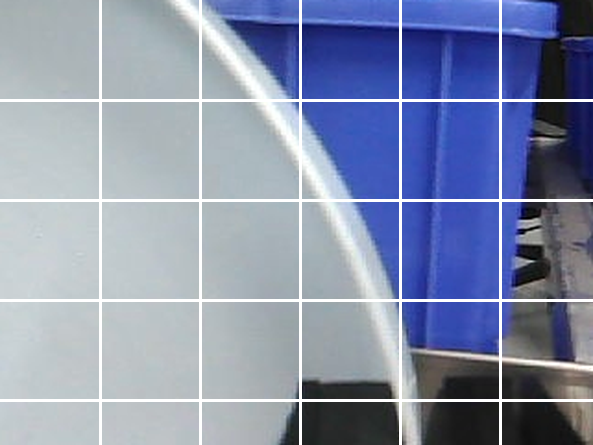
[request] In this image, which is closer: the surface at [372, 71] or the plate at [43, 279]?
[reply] the plate at [43, 279]
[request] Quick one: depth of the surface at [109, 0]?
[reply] roughly 13.4 centimetres
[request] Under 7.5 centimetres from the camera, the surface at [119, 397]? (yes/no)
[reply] no
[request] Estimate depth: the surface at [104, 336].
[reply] roughly 15.5 centimetres
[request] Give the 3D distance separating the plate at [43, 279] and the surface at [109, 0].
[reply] roughly 4.9 centimetres
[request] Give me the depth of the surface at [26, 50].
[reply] roughly 14.3 centimetres
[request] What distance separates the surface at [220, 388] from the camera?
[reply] roughly 14.8 centimetres
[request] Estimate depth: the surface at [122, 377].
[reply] roughly 15.6 centimetres
